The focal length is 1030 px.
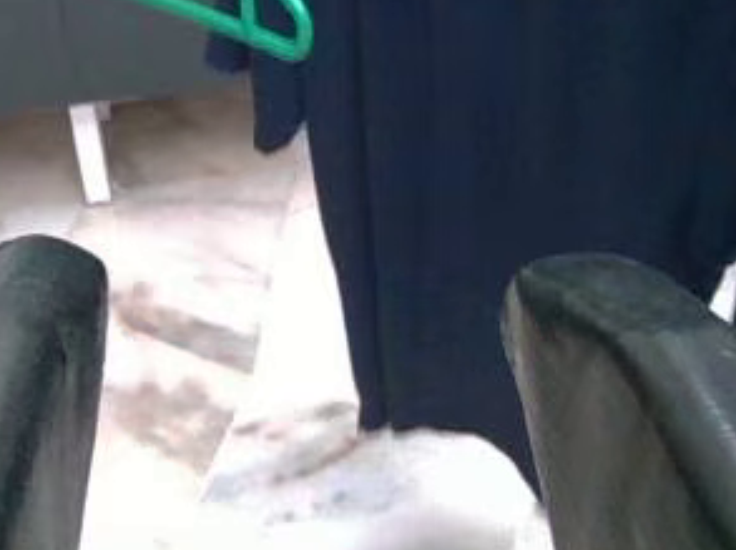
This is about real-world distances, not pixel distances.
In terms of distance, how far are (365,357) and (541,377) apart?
76.9cm

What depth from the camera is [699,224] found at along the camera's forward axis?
0.56 metres

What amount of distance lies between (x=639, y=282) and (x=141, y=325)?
4.019 feet

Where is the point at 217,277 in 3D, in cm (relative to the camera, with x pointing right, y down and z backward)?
(-20.4, 0.3, -134.3)

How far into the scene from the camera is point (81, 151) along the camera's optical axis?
55.03 inches

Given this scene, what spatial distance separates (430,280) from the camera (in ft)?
2.47

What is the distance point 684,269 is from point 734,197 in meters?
0.07

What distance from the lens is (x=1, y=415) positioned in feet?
0.21

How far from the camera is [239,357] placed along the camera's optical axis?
1.23 meters

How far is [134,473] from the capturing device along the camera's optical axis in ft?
3.61

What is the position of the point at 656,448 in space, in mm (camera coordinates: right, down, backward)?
(20, 12, -73)

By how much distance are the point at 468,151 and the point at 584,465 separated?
57.8 centimetres

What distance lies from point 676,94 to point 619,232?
10.0cm

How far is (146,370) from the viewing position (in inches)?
47.92

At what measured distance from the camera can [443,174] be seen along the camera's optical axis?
2.245ft

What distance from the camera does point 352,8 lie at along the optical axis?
645mm

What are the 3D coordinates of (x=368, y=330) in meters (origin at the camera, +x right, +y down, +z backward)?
(-0.002, 0.045, -0.839)
